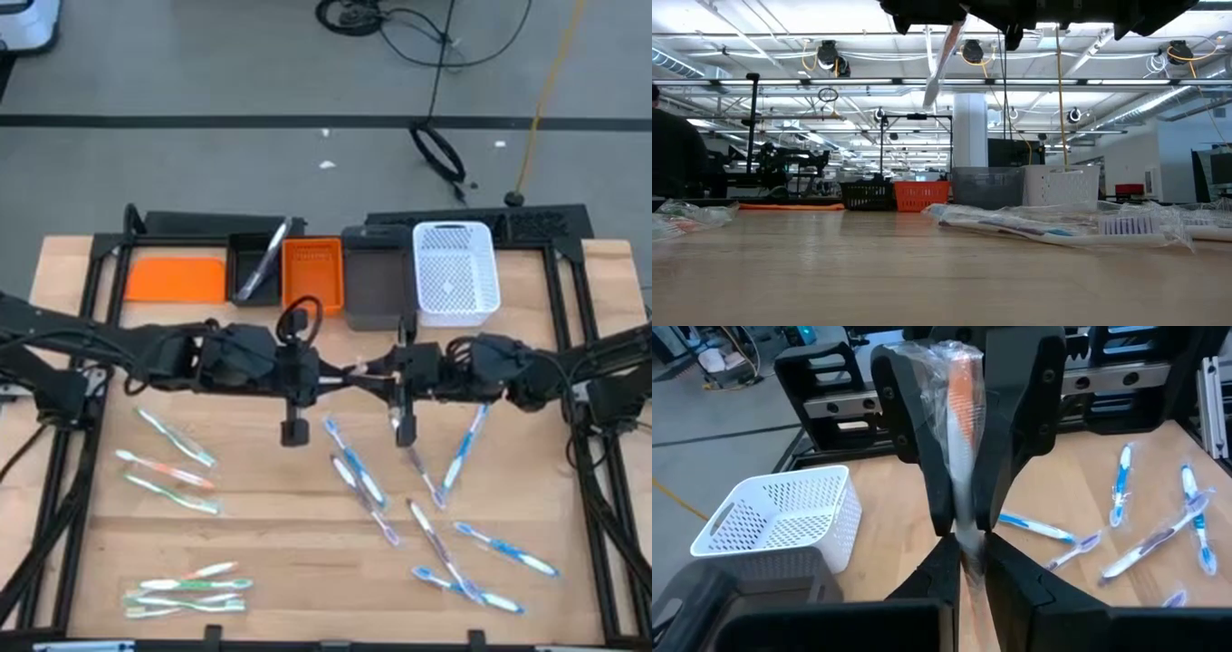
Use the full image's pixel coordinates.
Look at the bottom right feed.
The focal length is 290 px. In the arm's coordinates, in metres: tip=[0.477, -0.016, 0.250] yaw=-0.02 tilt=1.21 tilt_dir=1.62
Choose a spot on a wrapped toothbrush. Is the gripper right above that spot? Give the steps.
Wrapped toothbrush: pixel (960, 408)
Going straight down, the gripper lands at: (971, 542)
Error right in the picture ≈ 0.003 m
Error up in the picture ≈ 0.017 m
Picture right, in the arm's axes = (cos(yaw), sin(yaw)) = (cos(-0.02), sin(-0.02)) = (1.000, -0.020)
Picture up, in the arm's axes = (-sin(yaw), cos(yaw)) = (0.020, 1.000)
Move = error right · picture right + error up · picture up = 0.003 · (1.000, -0.020) + 0.017 · (0.020, 1.000) = (0.003, 0.017) m
New position = tip + move = (0.477, -0.016) + (0.003, 0.017) = (0.480, 0.001) m
Distance to move = √(0.003² + 0.017²) = 0.017 m
Lined up (within 0.02 m)? 0.017 < 0.02, so yes
